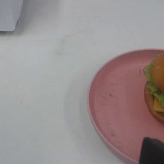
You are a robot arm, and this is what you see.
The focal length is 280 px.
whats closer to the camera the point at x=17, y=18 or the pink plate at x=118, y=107 The pink plate at x=118, y=107 is closest.
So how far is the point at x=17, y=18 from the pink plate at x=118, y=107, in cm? Looks like 25.5cm.
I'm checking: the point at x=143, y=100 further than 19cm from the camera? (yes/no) Yes
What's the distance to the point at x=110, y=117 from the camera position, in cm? Estimated at 41.4cm.
